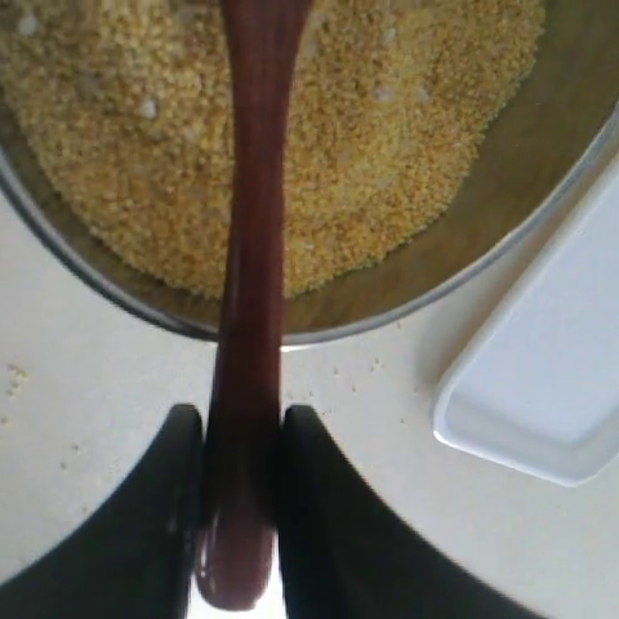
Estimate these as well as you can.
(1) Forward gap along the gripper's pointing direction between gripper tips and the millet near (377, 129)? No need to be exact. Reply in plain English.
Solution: Looking down the gripper's axis, the fingertips are behind the millet near (377, 129) by 4 centimetres.
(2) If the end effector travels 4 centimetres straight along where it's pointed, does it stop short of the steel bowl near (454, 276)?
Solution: no
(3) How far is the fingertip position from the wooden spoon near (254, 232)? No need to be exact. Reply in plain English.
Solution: The straight-line distance between the gripper tips and the wooden spoon near (254, 232) is 4 centimetres.
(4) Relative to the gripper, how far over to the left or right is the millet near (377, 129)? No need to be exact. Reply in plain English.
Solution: Lining my fingers up with the millet near (377, 129) takes a sideways move of 3 centimetres to the right.
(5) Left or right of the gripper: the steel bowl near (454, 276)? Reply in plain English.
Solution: To reach the steel bowl near (454, 276), the hand has to go right.
